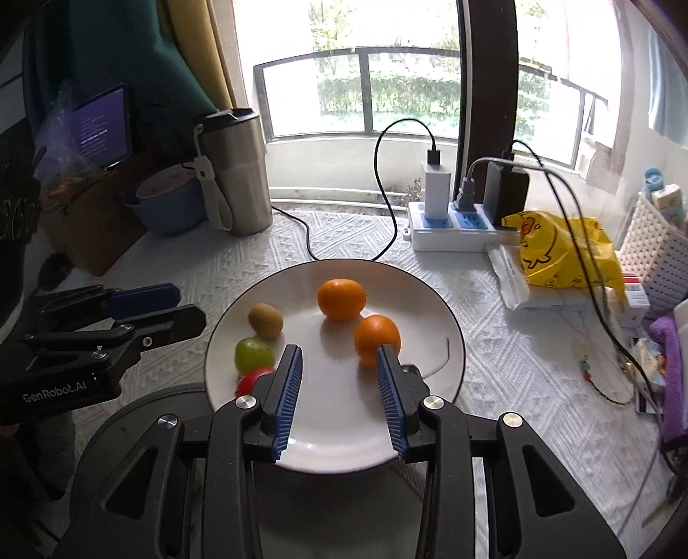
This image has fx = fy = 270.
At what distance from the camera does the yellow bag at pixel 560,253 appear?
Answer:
It's about 175 mm away.
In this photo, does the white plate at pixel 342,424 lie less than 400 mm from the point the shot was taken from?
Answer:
Yep
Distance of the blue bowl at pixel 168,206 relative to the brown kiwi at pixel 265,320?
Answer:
Estimated: 257 mm.
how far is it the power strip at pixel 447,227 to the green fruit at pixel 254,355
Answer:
approx 228 mm
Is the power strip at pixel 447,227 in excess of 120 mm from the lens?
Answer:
Yep
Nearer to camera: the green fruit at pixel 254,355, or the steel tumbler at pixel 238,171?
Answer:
Should be the green fruit.
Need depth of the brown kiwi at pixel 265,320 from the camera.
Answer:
Estimated at 195 mm.
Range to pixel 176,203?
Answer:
Maybe 313 mm.
